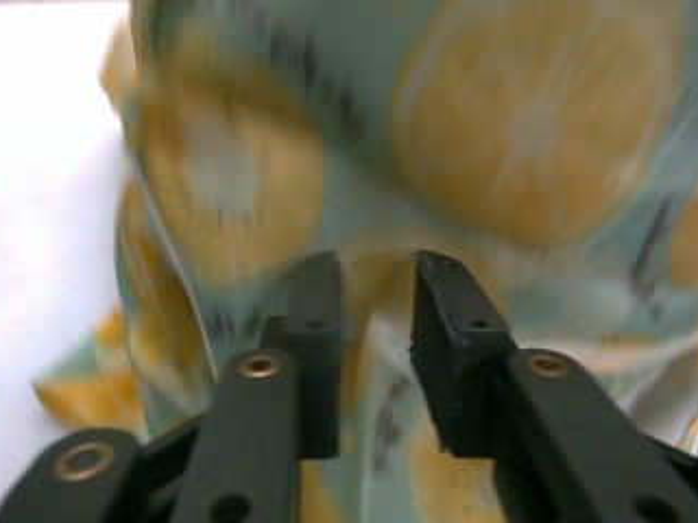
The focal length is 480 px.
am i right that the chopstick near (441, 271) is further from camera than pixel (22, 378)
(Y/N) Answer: I don't see a chopstick.
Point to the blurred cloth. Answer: (480, 140)
